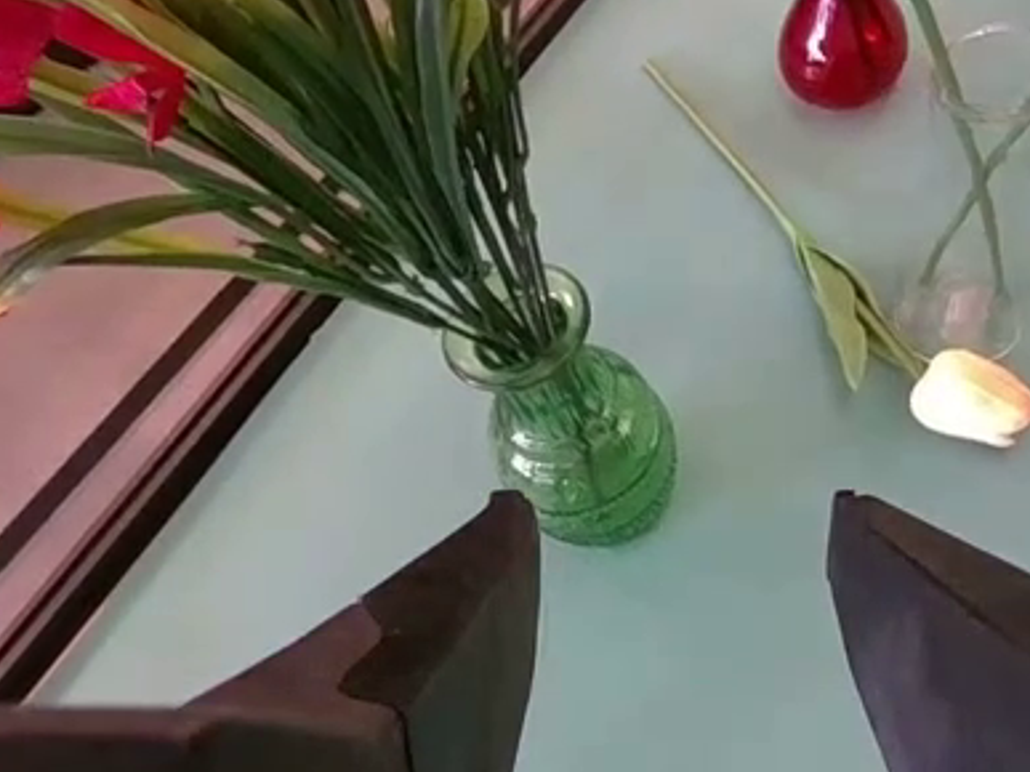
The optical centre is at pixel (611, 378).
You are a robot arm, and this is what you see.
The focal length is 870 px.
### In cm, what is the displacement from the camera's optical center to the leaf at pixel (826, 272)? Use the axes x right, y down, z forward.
(10.2, -5.0, 40.8)

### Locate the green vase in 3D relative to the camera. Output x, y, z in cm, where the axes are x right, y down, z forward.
(-1.0, 2.0, 31.2)

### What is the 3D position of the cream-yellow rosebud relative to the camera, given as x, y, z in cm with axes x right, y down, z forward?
(14.5, 0.9, 34.5)

